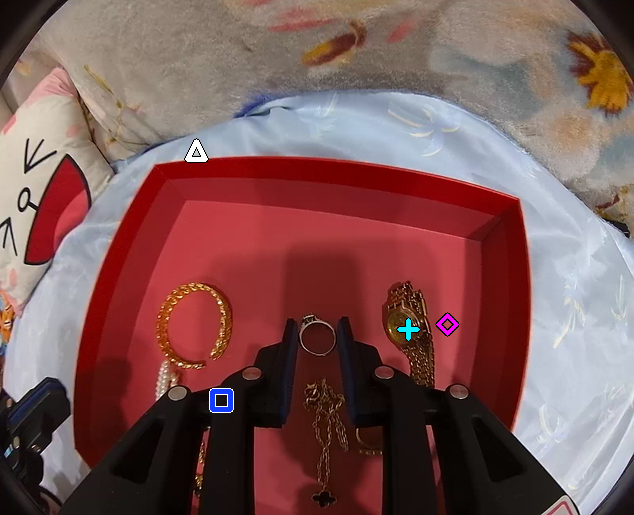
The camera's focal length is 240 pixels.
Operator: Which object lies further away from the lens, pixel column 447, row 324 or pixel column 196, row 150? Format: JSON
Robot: {"estimate": "pixel column 196, row 150"}
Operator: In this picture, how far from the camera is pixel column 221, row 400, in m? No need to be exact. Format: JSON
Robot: {"estimate_m": 0.06}
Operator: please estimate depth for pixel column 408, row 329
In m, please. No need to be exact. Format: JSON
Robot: {"estimate_m": 0.12}
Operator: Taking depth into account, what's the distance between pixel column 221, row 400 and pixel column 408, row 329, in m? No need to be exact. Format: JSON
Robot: {"estimate_m": 0.09}
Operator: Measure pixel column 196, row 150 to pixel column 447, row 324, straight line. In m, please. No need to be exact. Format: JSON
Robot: {"estimate_m": 0.27}
